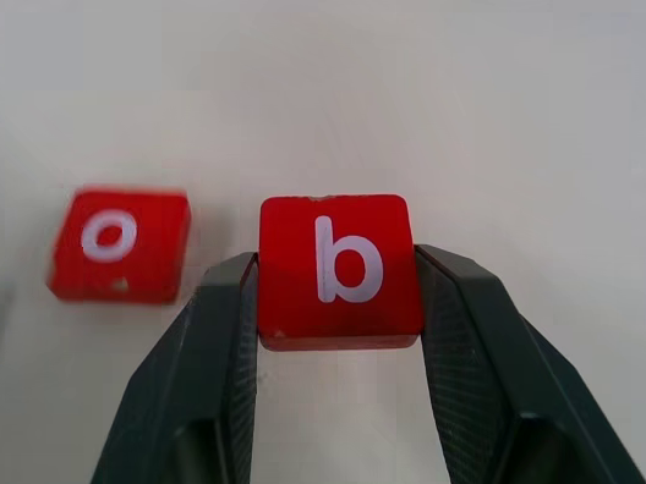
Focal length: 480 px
Checking: how far is pixel [332, 460] from pixel [288, 347]? Answer in mm. Tell me briefly.
Answer:
Pixel [332, 460] and pixel [288, 347] sit about 24 mm from each other.
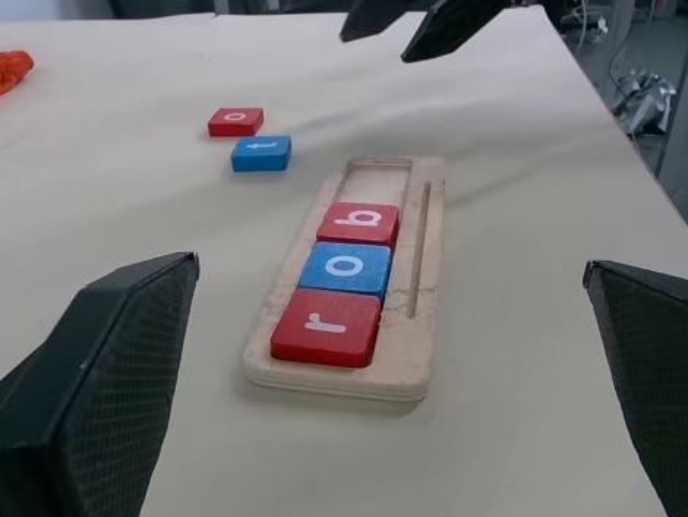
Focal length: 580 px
Checking: how far is pixel [454, 202] from pixel [510, 507]? Answer in mm. Tell me briefly.
Answer:
Pixel [454, 202] and pixel [510, 507] sit about 158 mm from each other.
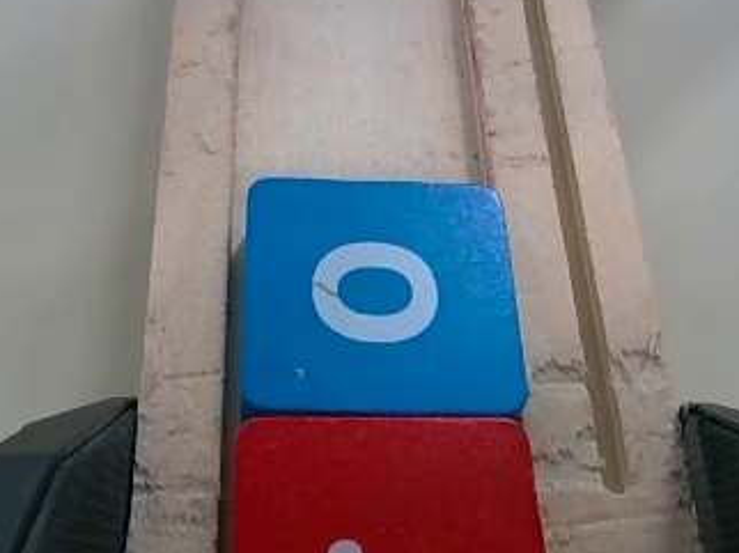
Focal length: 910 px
Checking: how far is pixel [317, 253] from pixel [584, 326]? Answer in mm. Tell me briefly.
Answer:
Pixel [317, 253] and pixel [584, 326] sit about 33 mm from each other.
